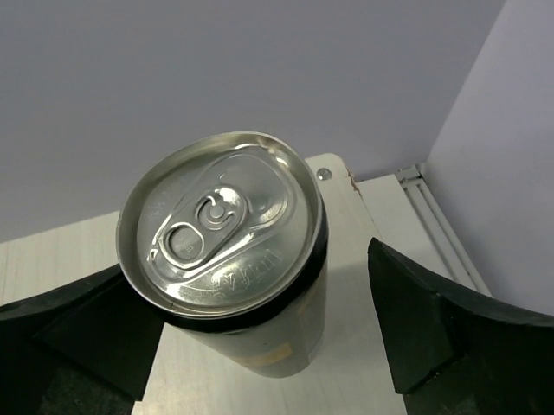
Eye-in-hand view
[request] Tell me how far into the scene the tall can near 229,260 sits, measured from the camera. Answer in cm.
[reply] 8.5 centimetres
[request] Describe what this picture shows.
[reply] An unopened drink can with a silver lid stands on a pale surface between two dark gripper fingers, with plain grey walls behind.
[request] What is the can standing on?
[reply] A pale, whitish flat surface
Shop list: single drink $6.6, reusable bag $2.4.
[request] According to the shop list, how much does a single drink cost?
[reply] A single drink costs $6.6.
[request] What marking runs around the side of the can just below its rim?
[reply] A black band
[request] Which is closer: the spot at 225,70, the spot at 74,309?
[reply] the spot at 74,309
